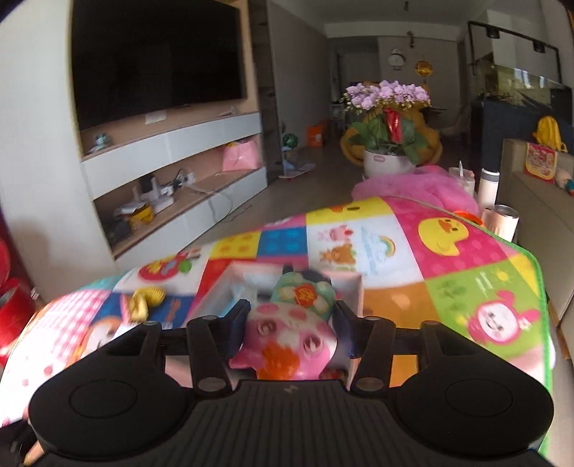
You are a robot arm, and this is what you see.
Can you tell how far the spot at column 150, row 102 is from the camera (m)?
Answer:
1.305 m
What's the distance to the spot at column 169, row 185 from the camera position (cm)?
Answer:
176.8 cm
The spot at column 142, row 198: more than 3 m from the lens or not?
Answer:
Nope
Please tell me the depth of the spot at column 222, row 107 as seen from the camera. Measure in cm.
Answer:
197.3 cm
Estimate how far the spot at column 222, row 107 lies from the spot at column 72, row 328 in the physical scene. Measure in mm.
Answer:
2069 mm
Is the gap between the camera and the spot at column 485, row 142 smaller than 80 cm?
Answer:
Nope
